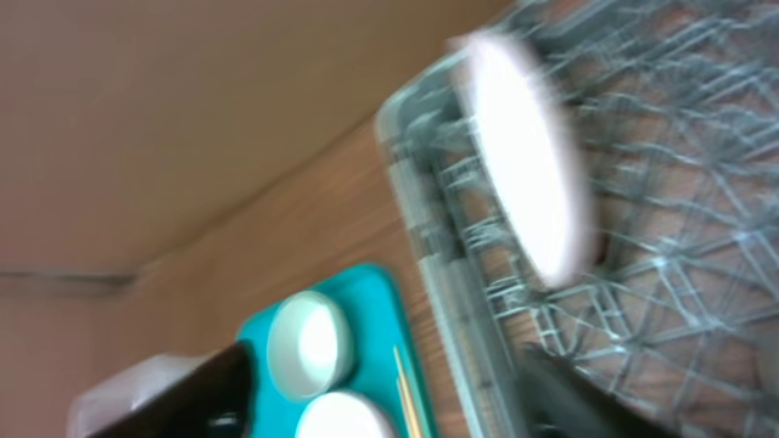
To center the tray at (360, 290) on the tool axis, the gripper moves 0.033m to the left and 0.213m down.
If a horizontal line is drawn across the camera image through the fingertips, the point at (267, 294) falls above it.
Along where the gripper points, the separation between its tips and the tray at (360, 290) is 0.335m.
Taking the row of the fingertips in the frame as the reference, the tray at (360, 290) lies above it.
